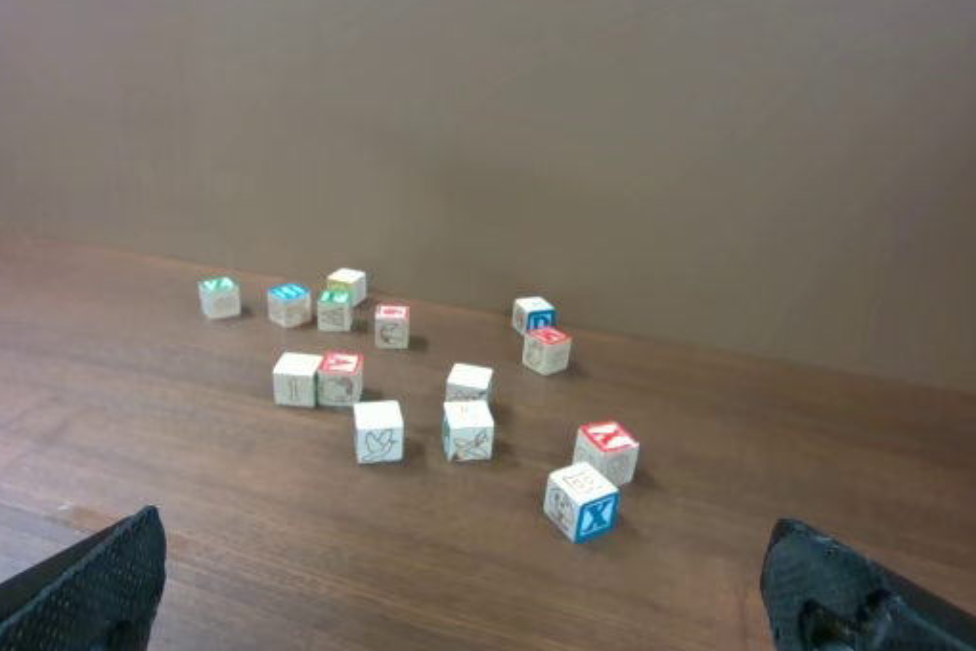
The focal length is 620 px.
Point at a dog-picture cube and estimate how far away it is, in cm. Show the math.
Position in the image: (609, 448)
Endpoints: (579, 433), (635, 465)
Size in pixels = sqrt((635 - 579)^2 + (465 - 433)^2) = 64 px
True size: about 4.2 cm
Depth = focal length * true size / size in pixels = 620 * 4.2 / 64 = 40.7 cm
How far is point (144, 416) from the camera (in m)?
0.443
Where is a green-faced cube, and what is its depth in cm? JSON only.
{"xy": [217, 290], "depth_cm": 58.3}
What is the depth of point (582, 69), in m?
0.542
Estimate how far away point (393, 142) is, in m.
0.614
